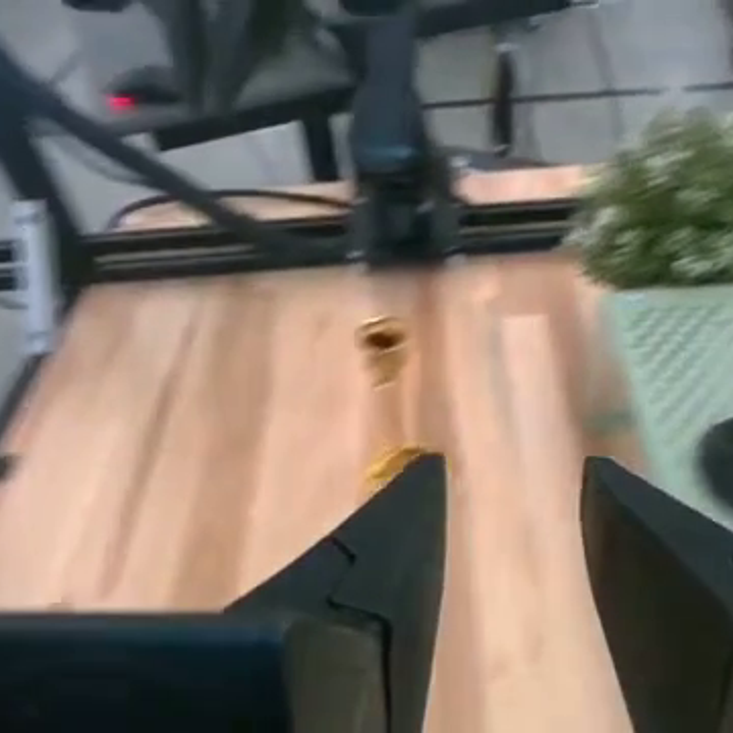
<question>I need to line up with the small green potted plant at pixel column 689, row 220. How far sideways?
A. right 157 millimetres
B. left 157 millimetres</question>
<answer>A.</answer>
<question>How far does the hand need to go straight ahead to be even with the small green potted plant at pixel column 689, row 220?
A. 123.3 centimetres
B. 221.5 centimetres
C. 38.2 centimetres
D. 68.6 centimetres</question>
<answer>C.</answer>
